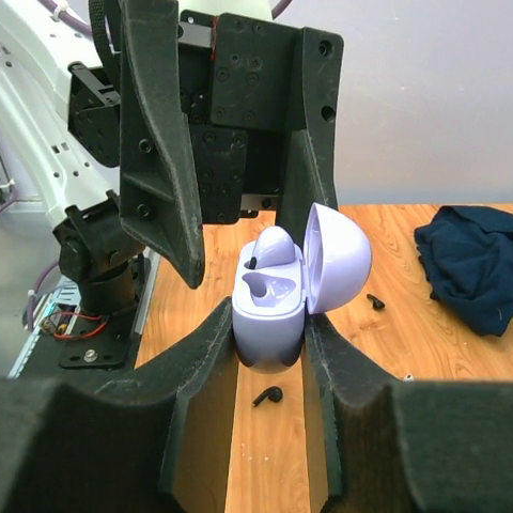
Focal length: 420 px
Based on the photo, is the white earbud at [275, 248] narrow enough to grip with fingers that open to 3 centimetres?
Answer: Yes.
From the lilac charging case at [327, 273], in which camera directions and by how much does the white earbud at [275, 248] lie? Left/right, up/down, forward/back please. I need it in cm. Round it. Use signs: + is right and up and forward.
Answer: -1, +1, +2
